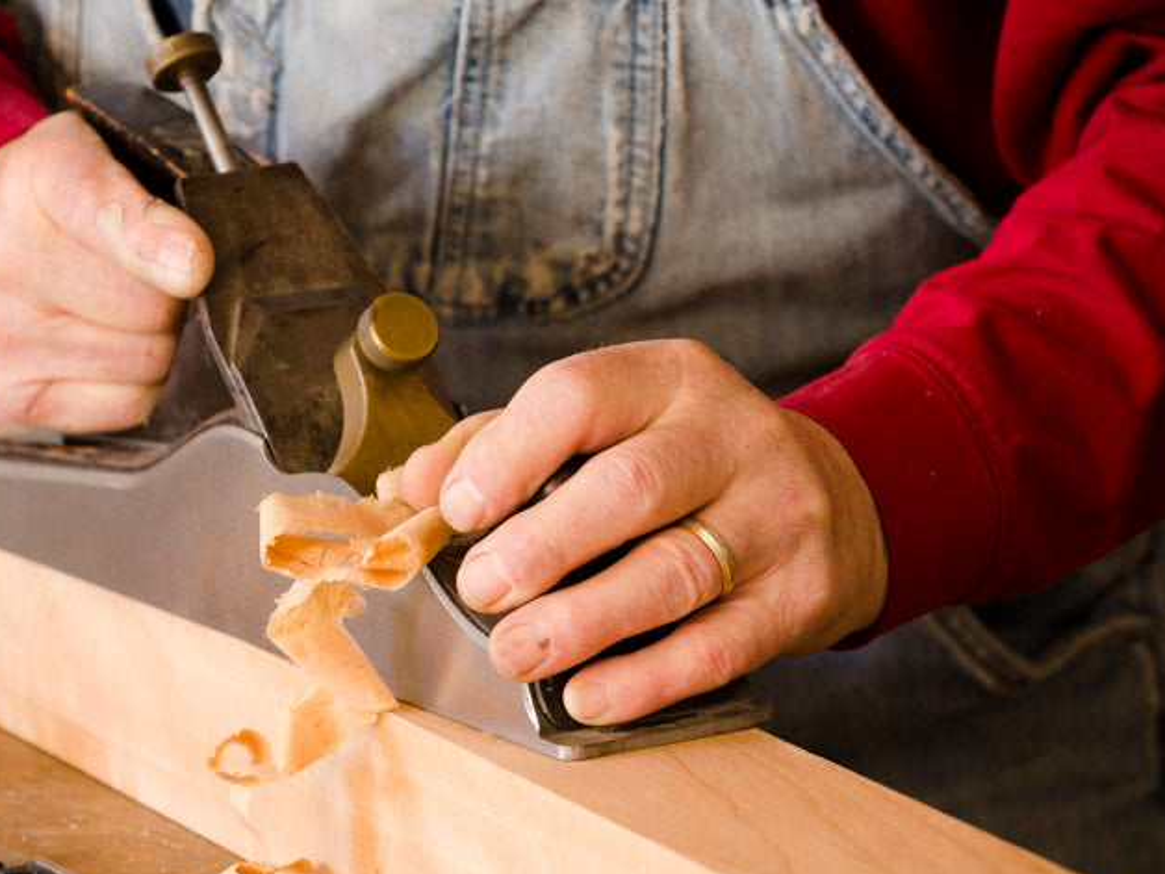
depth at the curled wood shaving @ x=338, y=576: 57 cm
